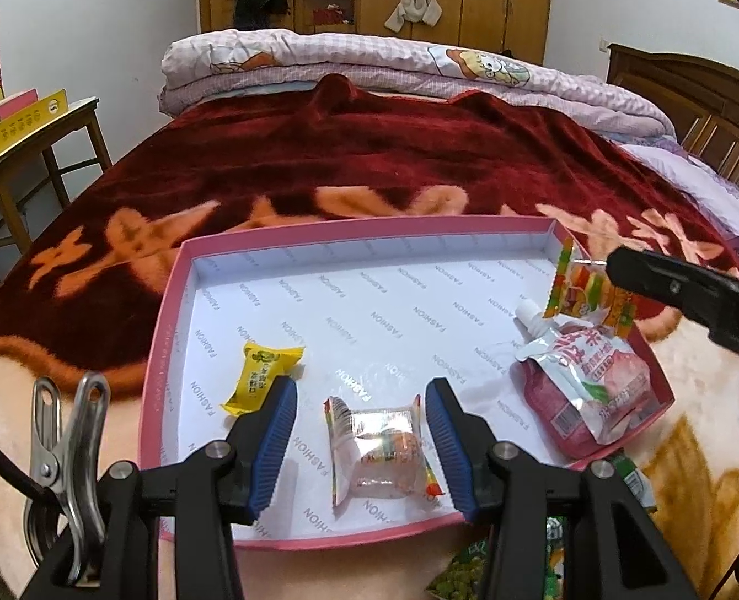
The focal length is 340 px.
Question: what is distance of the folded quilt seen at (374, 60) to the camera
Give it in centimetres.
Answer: ~75.7 cm.

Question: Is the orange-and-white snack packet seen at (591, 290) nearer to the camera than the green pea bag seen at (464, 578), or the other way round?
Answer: The green pea bag.

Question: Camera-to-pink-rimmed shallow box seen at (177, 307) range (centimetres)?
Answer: ~17.1 cm.

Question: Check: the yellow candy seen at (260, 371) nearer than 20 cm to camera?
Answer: Yep.

